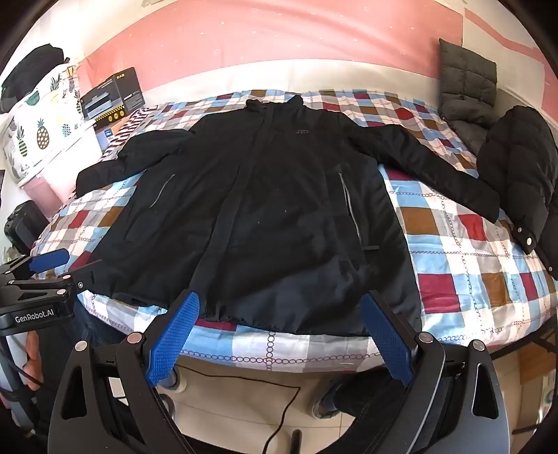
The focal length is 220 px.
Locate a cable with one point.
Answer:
(287, 406)

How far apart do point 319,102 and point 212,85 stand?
0.51 m

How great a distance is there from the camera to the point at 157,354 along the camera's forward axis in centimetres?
6.2

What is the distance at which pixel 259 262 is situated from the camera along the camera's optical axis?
0.24 meters

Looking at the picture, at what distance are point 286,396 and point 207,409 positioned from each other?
0.23 meters

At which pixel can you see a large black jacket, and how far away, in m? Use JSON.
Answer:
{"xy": [258, 217], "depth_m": 0.299}

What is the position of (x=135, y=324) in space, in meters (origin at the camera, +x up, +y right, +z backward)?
(-0.127, -0.201, -0.234)

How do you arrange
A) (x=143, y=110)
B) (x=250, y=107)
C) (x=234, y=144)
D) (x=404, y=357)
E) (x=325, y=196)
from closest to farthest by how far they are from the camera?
1. (x=404, y=357)
2. (x=325, y=196)
3. (x=234, y=144)
4. (x=250, y=107)
5. (x=143, y=110)

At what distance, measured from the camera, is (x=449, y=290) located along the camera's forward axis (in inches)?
8.94

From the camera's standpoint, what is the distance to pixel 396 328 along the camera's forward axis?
0.07 m

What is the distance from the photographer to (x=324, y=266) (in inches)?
9.19

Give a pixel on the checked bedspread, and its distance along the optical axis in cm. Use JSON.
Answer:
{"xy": [460, 244], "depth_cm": 27.6}

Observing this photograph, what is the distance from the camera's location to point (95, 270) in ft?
0.79

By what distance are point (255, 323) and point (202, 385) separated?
0.50m

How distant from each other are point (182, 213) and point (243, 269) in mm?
161

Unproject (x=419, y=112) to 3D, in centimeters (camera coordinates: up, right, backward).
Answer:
(52.3, 60.6, -66.3)

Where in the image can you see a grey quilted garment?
[467,87]

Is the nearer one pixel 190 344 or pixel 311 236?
pixel 190 344

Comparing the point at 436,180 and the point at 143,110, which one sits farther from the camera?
the point at 143,110

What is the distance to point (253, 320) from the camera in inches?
7.84

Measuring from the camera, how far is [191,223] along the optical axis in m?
0.29
